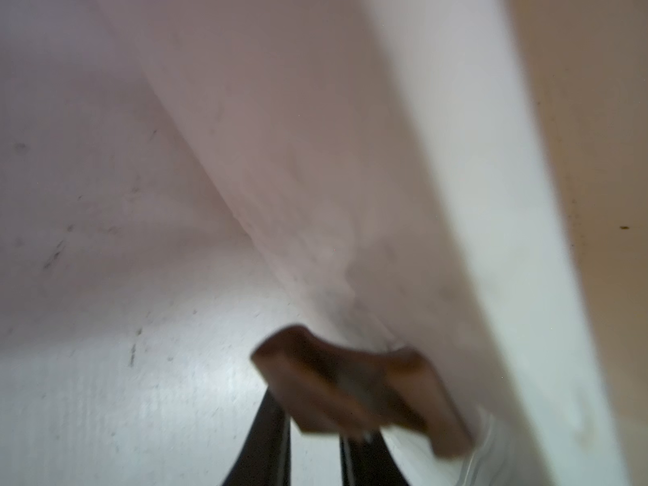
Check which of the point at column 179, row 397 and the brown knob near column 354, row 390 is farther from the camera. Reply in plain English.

Looking at the point at column 179, row 397 and the brown knob near column 354, row 390, the one further back is the point at column 179, row 397.

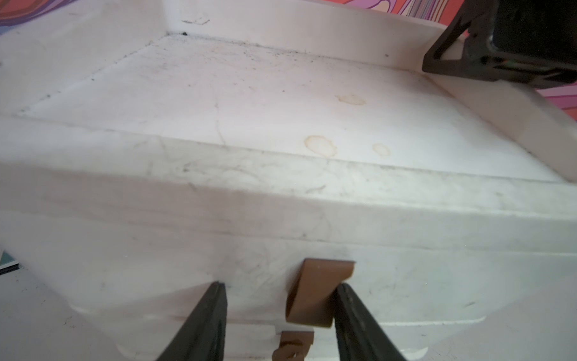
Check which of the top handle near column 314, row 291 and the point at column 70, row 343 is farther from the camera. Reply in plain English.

Looking at the top handle near column 314, row 291 and the point at column 70, row 343, the one further back is the point at column 70, row 343.

